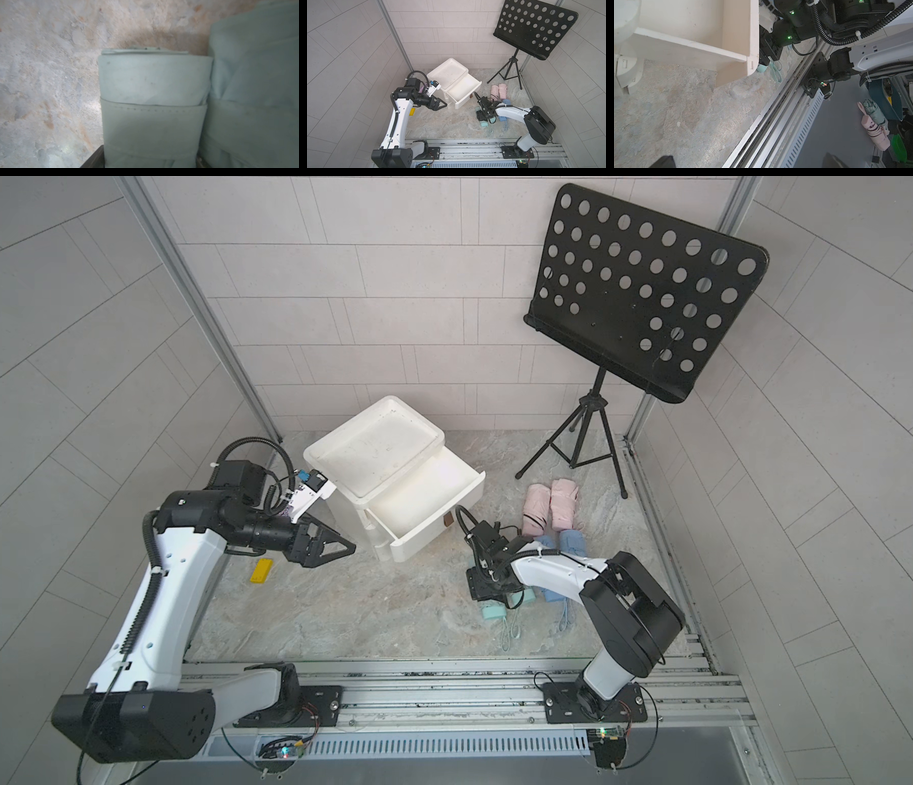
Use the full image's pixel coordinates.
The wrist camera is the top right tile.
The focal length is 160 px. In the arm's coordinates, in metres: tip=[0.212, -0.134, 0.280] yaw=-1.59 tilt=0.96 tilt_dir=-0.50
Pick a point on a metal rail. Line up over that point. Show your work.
Metal rail: at (766, 143)
Spot straight below the gripper: (669, 139)
Error right in the image ≈ 0.237 m
Error up in the image ≈ -0.015 m
Image right, in the arm's axes = (cos(yaw), sin(yaw)) = (cos(-1.59), sin(-1.59)) = (-0.019, -1.000)
Image up, in the arm's axes = (-sin(yaw), cos(yaw)) = (1.000, -0.019)
Move = error right * image right + error up * image up = 0.237 * (-0.019, -1.000) + (-0.015) * (1.000, -0.019) = (-0.020, -0.237) m
Target = tip + move = (0.212, -0.134) + (-0.020, -0.237) = (0.192, -0.371) m
Distance to move = sqrt((-0.020)^2 + (-0.237)^2) = 0.238 m
Already lined up (within 0.02 m)? 0.238 >= 0.02, so no
